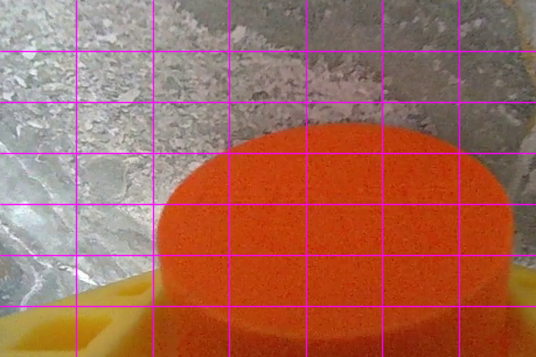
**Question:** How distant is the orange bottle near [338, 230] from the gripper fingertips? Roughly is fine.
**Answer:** 0.03 m

